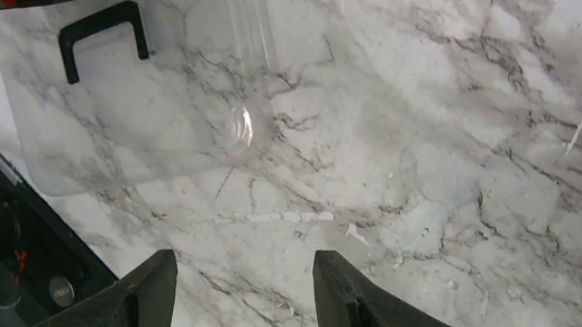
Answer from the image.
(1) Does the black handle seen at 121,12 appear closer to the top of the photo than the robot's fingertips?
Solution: Yep.
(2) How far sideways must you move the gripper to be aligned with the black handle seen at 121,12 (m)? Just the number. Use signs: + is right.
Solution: -0.087
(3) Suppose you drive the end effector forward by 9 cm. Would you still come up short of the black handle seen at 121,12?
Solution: Yep.
